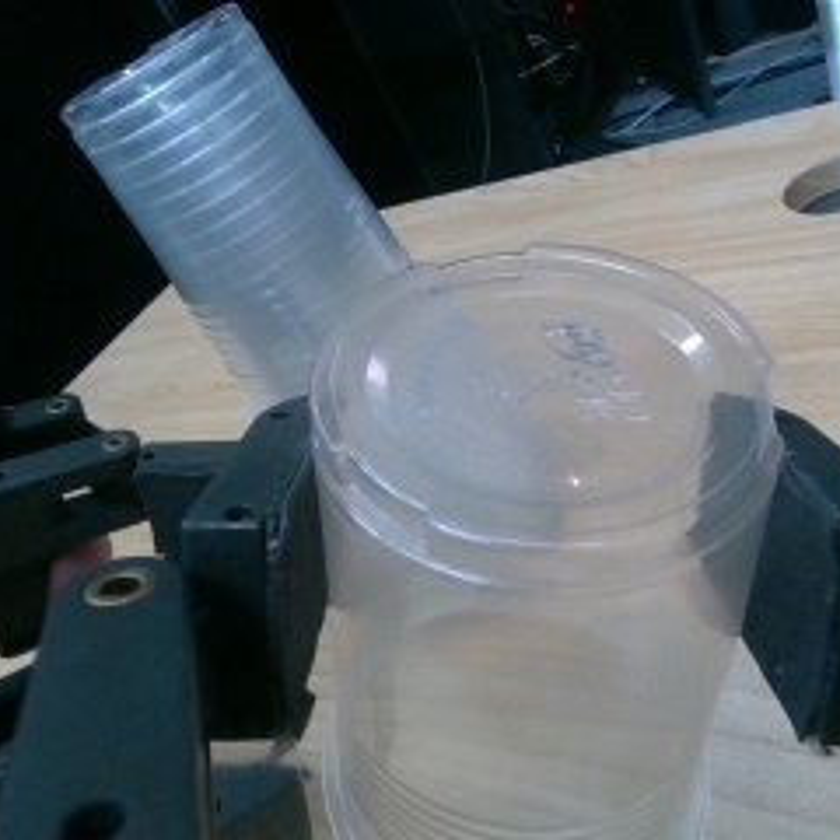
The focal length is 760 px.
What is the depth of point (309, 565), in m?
0.082
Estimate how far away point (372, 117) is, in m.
1.604
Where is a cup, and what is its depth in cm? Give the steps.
Pixel: (547, 446)
Edge pixels: (327, 544), (757, 544)
Span in the image = 757 - 327 = 430 px
Actual span ~ 4.7 cm
Depth = focal length * actual span / span in the image = 760 * 4.7 / 430 = 8.3 cm
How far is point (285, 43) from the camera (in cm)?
149.7
